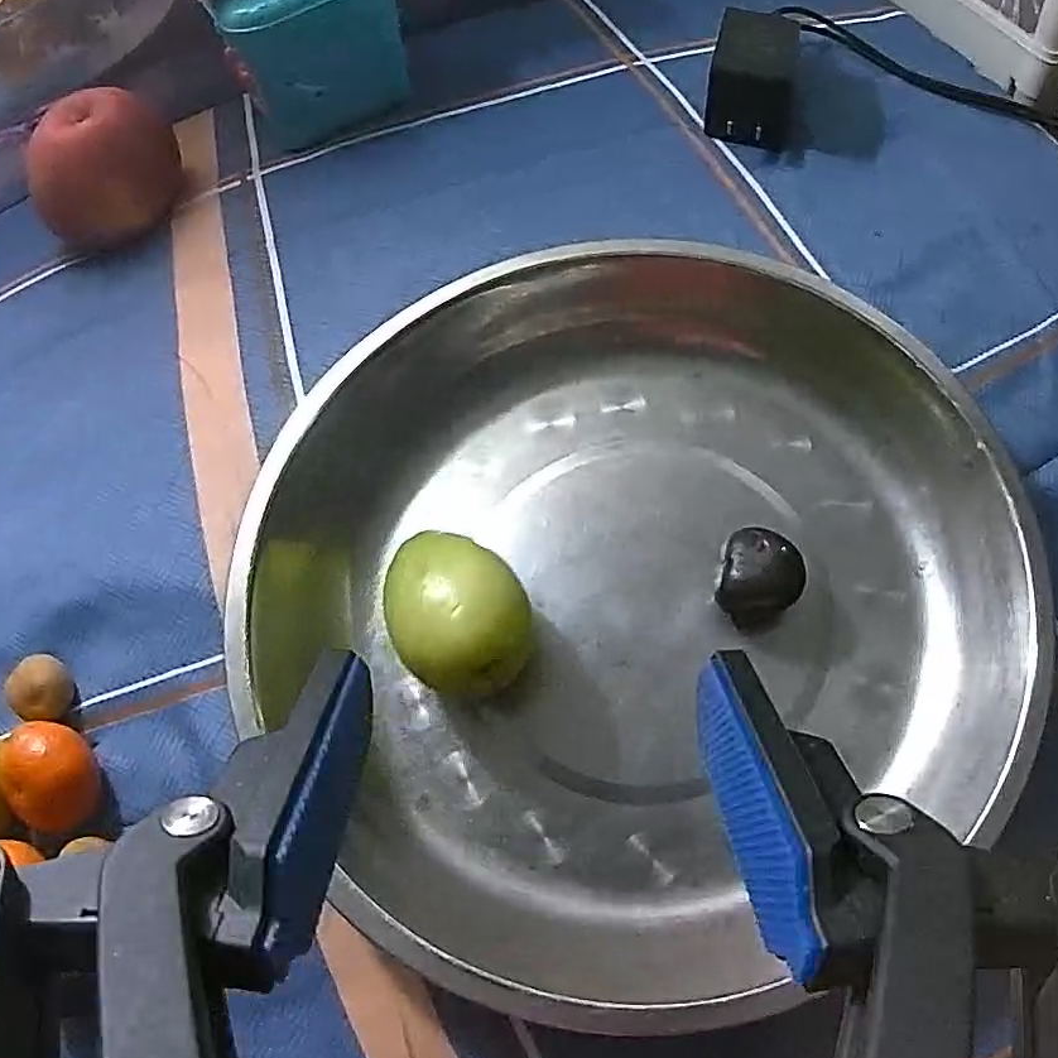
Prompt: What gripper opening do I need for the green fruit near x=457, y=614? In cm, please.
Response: 4.0 centimetres

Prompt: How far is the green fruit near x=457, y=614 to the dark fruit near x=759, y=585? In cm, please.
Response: 8.4 centimetres

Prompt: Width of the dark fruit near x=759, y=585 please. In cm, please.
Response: 2.8 centimetres

